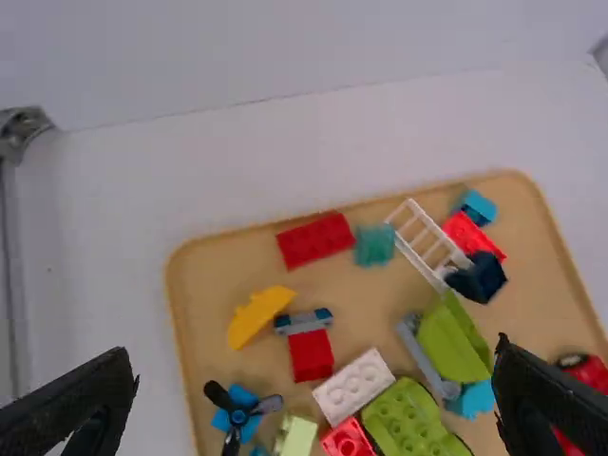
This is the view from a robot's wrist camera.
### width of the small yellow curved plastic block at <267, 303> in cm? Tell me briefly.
roughly 1.9 cm

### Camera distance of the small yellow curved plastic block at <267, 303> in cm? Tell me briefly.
29.2 cm or so.

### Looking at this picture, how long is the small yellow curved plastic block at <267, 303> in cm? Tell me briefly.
Around 5.7 cm long.

